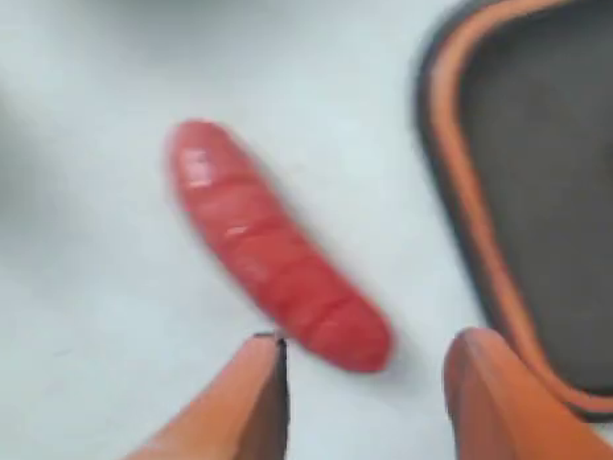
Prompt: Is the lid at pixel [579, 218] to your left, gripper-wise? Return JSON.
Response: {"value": false}

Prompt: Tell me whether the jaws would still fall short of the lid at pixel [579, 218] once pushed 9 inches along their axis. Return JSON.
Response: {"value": false}

